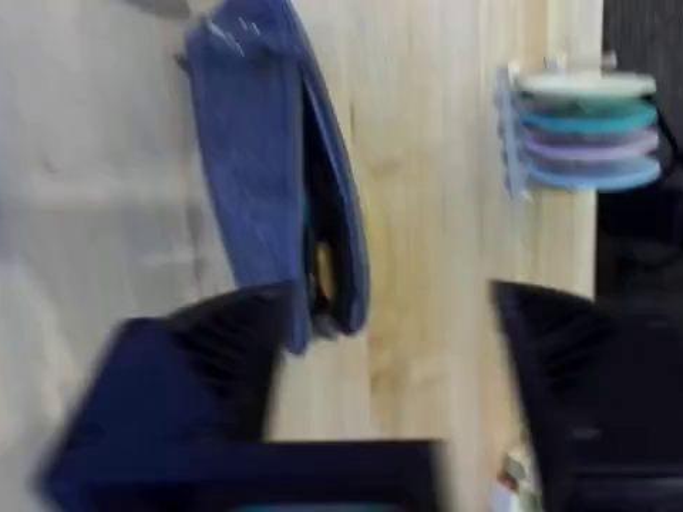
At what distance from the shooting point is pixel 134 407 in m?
0.134

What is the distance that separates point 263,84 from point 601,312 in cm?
23.1

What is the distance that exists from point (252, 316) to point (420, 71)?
0.334 meters

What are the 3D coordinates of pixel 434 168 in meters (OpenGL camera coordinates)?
(0.084, 0.079, -0.463)

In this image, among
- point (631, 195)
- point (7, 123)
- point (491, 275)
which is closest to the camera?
point (7, 123)

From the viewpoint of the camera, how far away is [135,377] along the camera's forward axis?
14.5 centimetres

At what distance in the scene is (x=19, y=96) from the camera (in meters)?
0.317

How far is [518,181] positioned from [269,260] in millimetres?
283

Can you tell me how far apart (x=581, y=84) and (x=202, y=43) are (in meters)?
0.297

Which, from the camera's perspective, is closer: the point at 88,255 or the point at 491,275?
the point at 88,255

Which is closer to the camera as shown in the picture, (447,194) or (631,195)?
(447,194)

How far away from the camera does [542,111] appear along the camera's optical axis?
1.430 ft

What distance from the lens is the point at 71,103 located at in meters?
0.330

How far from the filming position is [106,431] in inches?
4.99

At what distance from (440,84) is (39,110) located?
0.988 feet

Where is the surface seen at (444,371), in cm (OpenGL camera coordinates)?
(10.2, -11.5, -50.8)

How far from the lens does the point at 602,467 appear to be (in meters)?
0.092

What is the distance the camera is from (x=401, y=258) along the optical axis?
1.514 ft

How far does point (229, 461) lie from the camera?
112mm

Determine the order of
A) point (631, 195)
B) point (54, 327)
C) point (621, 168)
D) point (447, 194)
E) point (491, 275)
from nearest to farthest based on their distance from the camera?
point (54, 327) < point (621, 168) < point (447, 194) < point (491, 275) < point (631, 195)

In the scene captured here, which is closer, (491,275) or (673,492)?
(673,492)

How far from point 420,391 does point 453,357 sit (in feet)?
0.156

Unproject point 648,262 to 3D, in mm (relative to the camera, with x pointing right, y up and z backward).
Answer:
(1271, -27, -2055)
